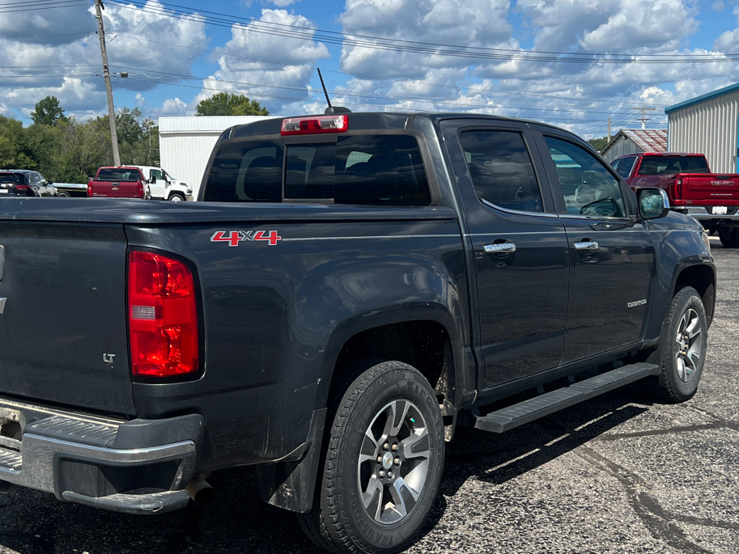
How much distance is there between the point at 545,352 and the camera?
4734mm

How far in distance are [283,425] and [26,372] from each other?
0.96m

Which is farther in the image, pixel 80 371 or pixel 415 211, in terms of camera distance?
pixel 415 211

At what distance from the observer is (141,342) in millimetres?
2862

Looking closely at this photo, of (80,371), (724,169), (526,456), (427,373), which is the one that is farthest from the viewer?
(724,169)

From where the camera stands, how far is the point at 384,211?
3714mm

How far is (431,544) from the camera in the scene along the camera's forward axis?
3928 millimetres

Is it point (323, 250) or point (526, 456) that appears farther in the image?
point (526, 456)

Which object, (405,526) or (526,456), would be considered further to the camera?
(526,456)

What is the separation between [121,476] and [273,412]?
579mm

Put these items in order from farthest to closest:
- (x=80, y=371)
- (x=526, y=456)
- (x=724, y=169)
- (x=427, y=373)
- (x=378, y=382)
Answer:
(x=724, y=169) → (x=526, y=456) → (x=427, y=373) → (x=378, y=382) → (x=80, y=371)

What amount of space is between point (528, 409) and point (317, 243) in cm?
166

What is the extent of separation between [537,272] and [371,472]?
1.51 m

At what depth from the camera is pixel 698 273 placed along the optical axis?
259 inches

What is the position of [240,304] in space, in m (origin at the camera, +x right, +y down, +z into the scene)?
(-0.44, 0.10, 3.01)

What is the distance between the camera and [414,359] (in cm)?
416

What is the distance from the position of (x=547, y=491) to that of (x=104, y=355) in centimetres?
258

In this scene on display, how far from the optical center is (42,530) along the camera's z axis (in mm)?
4089

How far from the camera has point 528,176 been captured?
4861 millimetres

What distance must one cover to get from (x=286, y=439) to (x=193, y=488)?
376 millimetres

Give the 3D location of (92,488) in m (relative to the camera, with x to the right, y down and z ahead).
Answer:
(-0.91, 0.70, 2.87)

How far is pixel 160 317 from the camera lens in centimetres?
286

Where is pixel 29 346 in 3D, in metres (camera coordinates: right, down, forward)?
(-1.23, 0.25, 3.15)
